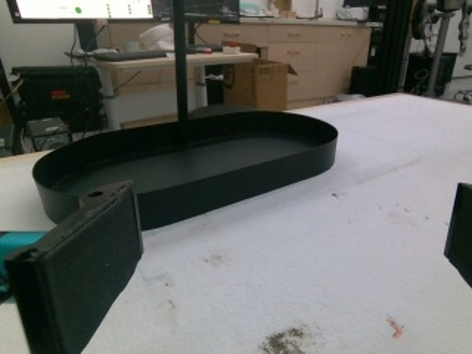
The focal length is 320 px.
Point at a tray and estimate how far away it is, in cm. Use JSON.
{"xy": [199, 164], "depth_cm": 33.7}
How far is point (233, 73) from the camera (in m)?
2.502
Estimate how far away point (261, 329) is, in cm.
15.4
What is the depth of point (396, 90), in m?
1.511
